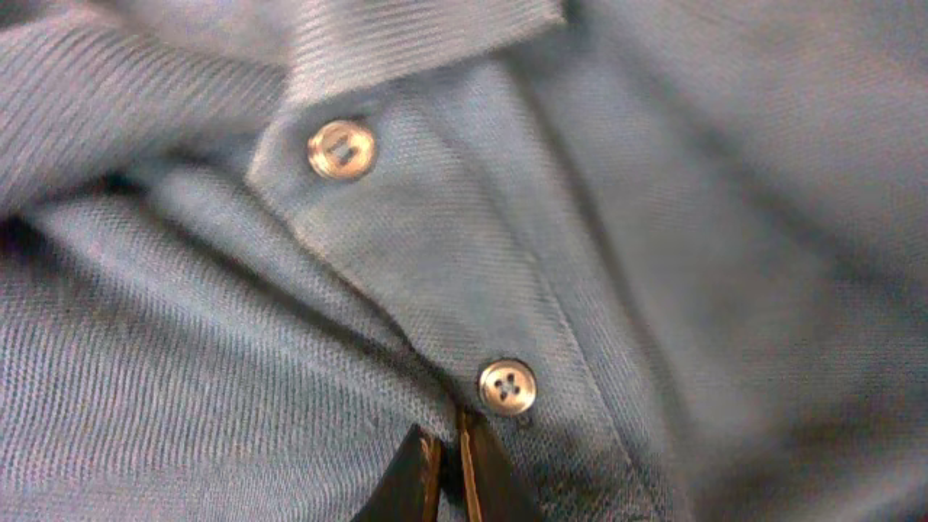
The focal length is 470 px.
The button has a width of 1.2 centimeters.
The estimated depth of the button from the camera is 10.0 centimeters.
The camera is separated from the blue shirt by 10.6 centimeters.
